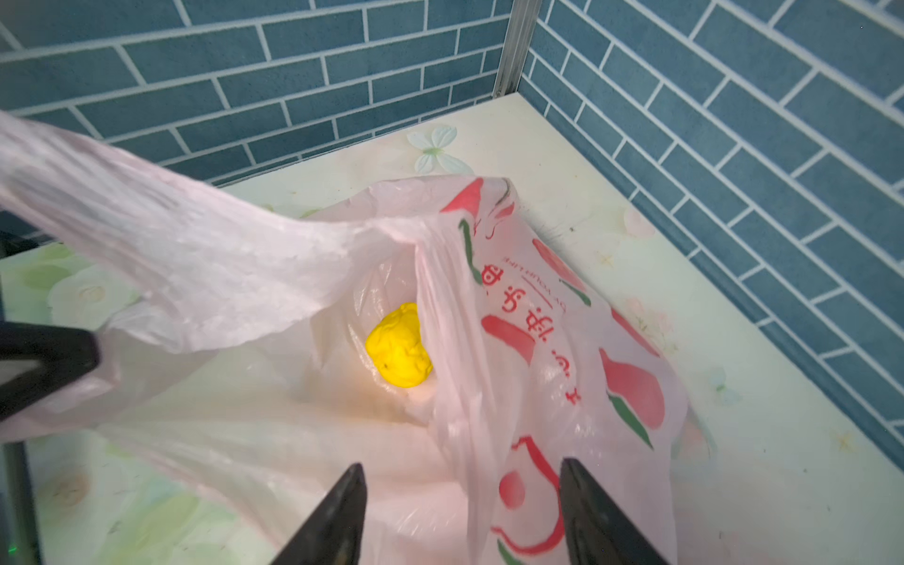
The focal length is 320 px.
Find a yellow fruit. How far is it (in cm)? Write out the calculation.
Location: (397, 351)
Endpoints: (388, 315), (407, 387)
Apparent size = √((407 - 388)² + (387 - 315)²) = 74 px
True size ≈ 6.3 cm
Depth = focal length · true size / apparent size = 320 · 6.3 / 74 = 27.2 cm
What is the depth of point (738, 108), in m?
0.377
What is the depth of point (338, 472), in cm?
27.5
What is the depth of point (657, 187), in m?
0.495
